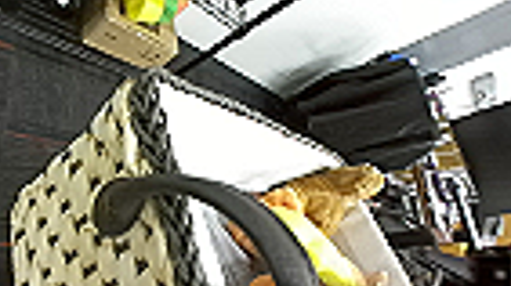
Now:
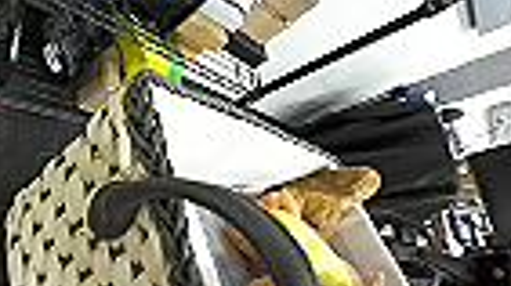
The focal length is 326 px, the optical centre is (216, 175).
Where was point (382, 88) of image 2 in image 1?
[367, 56]
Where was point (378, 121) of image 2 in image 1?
[364, 80]
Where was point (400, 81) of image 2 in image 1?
[384, 48]
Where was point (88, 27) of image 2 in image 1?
out of view
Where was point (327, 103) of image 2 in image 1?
[317, 70]
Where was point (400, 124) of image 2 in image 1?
[383, 82]
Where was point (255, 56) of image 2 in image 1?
out of view
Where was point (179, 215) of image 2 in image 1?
on the gripper
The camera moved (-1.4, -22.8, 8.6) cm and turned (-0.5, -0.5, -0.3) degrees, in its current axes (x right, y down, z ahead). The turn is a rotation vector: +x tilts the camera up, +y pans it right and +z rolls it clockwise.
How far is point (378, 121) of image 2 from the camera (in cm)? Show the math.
In image 1: (364, 80)
Lens distortion: small
Corrected for the turn = (364, 80) rotated by (0.5, 0.5, 0.3) degrees = (368, 77)
Shift in y = 77 - 121 = -44 px
Pixels from centre = 77 - 175 = -98 px
Depth = (focal length * move down - pixels from centre * move ahead) / shift = (326 * (-22.8) - (-98) * 8.6) / (-44) = (-7432.8 - (-842.8)) / (-44) = -6590 / (-44) = 149.8 cm
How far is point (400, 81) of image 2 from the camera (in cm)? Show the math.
In image 1: (384, 48)
Lens distortion: small
Corrected for the turn = (384, 48) rotated by (0.5, 0.5, 0.3) degrees = (389, 45)
Shift in y = 45 - 81 = -36 px
Pixels from centre = 45 - 175 = -130 px
Depth = (focal length * move down - pixels from centre * move ahead) / shift = (326 * (-22.8) - (-130) * 8.6) / (-36) = (-7432.8 - (-1118)) / (-36) = -6314.8 / (-36) = 175.4 cm
